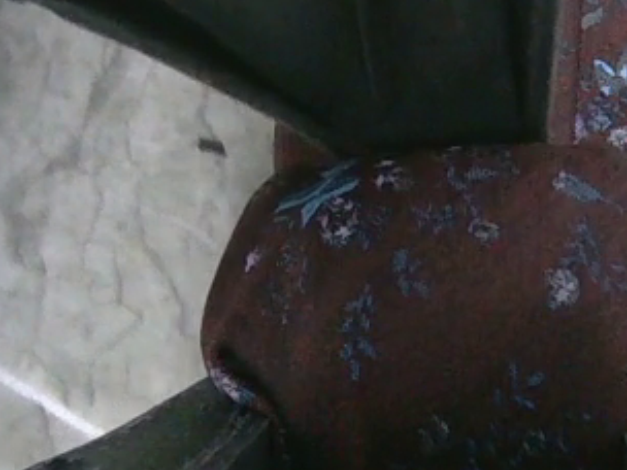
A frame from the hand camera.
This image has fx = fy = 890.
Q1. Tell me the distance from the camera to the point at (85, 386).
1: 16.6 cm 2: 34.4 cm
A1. 1

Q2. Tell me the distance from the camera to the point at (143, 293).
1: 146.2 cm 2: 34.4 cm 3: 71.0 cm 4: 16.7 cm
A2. 4

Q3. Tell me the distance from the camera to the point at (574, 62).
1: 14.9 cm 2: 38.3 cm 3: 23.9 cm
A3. 1

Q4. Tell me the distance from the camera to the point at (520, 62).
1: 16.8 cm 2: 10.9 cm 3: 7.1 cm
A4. 2

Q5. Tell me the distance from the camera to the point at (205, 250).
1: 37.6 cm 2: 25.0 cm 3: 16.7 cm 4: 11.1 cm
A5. 3

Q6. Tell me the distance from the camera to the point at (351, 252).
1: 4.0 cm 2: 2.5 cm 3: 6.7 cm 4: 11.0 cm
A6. 4

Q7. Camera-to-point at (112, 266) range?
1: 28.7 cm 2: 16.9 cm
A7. 2

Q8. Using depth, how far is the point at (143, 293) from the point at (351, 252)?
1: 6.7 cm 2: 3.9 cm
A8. 1

